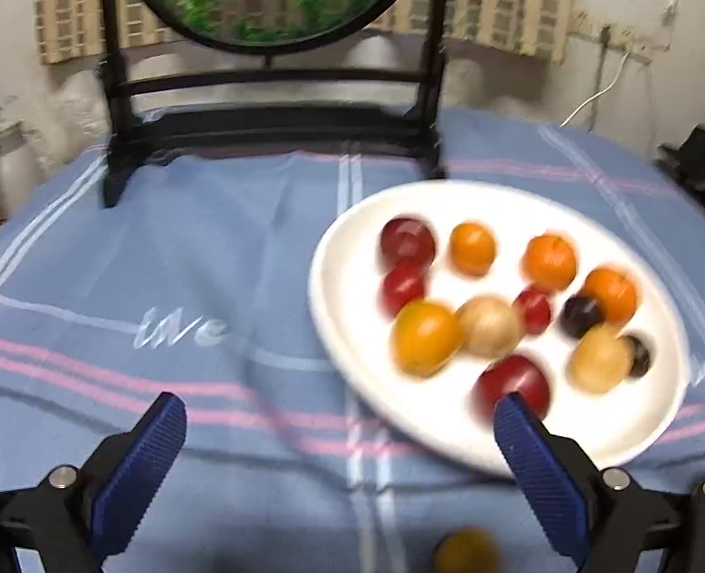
The surface at (374, 363): more than 0.1 m from the lens or not?
yes
how much further back is the surface at (536, 193) compared to the surface at (615, 411)
Measure in meters. Just the number.
0.193
For this image, determine the depth of the surface at (131, 111). Measure in meters. Just the number.
0.370
Which is closer to where the photo was taken from, the surface at (560, 514) or the surface at (564, 103)?
surface at (560, 514)
What's the distance from my viewpoint to the surface at (88, 86) in meters? Just the number.
0.897
